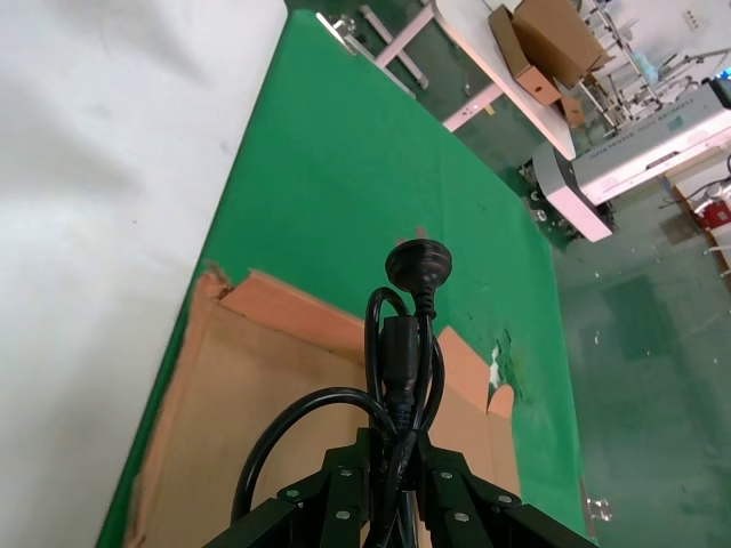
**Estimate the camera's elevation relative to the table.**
The camera is at 12.2 in.

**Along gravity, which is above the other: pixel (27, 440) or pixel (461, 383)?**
It's pixel (461, 383).

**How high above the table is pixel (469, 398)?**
Its height is 0.6 in.

